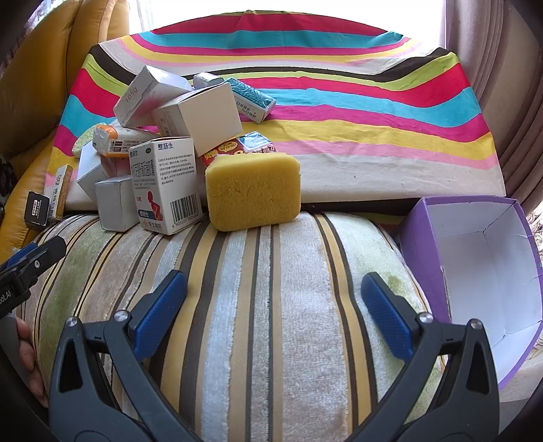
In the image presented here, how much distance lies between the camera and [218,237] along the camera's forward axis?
0.137 meters

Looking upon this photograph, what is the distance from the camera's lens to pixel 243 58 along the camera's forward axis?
43.8cm

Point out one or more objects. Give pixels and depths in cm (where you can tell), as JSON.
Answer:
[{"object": "yellow sponge", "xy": [253, 190], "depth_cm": 14.1}, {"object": "empty purple box", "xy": [482, 269]}, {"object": "white medicine box", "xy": [165, 185], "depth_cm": 12.9}]

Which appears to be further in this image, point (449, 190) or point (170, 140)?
point (449, 190)

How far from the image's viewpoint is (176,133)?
6.42 inches

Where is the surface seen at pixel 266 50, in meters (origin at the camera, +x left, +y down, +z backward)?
(0.022, -0.456, -0.463)

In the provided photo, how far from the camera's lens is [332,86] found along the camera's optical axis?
1.059 feet

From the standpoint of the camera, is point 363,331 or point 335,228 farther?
point 335,228

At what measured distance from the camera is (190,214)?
0.152 meters

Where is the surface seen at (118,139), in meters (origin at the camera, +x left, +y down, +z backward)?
(0.147, -0.068, -0.147)

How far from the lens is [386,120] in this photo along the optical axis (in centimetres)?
26.3

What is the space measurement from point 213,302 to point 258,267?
31mm

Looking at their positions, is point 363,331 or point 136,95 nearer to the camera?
point 363,331

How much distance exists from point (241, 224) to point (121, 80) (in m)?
0.485

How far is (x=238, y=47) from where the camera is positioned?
0.462 m

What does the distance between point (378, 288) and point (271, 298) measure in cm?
5.2

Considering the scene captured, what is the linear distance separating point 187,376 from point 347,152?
23.4 cm

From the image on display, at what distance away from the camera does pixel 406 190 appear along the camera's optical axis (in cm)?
18.5
